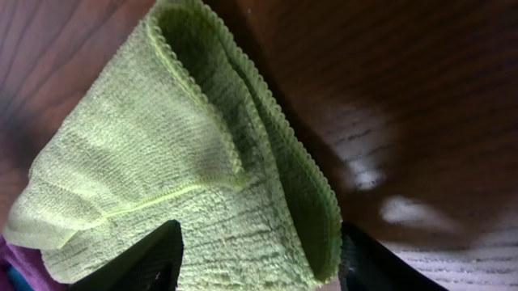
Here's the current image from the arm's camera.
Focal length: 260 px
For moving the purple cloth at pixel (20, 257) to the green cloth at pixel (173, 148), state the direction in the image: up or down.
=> Up.
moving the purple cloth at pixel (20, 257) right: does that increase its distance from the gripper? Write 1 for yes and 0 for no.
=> 0
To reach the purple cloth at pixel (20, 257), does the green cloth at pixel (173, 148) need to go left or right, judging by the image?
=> Left.
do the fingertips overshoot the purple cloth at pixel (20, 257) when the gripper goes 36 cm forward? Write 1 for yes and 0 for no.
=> 1
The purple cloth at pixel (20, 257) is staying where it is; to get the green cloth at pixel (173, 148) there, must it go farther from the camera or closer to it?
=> Farther.
